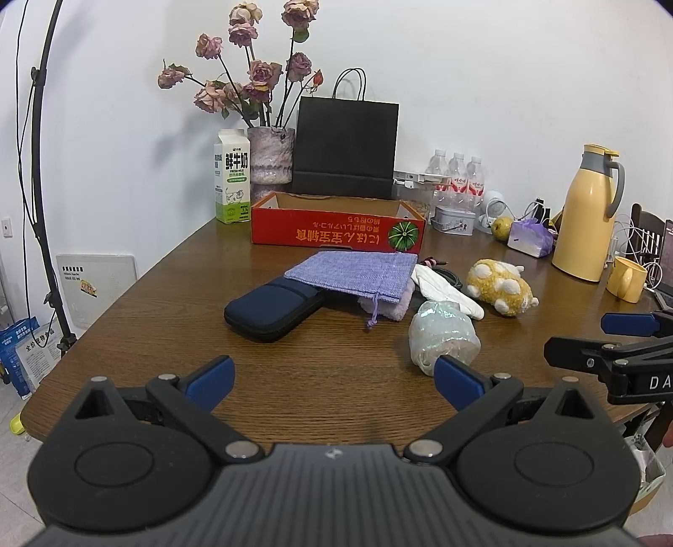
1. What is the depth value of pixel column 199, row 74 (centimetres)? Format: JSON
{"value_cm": 70.8}
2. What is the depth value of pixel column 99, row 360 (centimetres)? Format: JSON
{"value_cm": 23.3}
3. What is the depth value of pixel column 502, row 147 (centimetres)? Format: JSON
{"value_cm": 83.4}
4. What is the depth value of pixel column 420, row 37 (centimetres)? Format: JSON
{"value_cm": 69.4}
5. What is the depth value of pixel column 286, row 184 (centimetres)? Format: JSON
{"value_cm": 76.2}
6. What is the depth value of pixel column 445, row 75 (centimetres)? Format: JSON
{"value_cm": 74.5}
